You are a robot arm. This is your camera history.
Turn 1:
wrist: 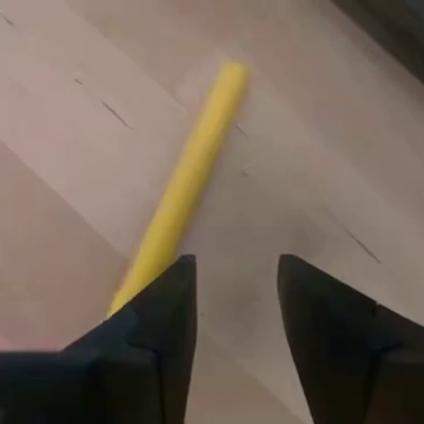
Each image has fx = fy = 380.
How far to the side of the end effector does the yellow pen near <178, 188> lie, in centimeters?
Left 1.6 centimetres.

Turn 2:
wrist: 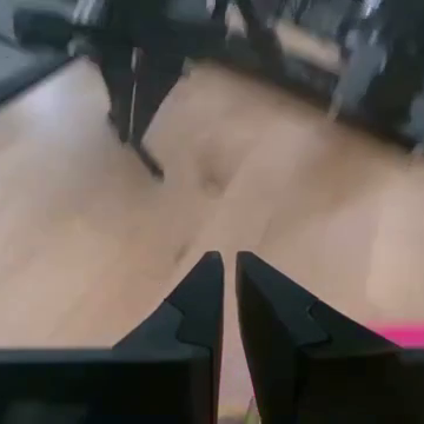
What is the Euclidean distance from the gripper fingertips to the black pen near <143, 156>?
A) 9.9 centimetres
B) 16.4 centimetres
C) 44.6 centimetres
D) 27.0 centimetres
D

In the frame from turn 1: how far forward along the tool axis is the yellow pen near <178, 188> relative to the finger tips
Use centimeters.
1.5 centimetres.

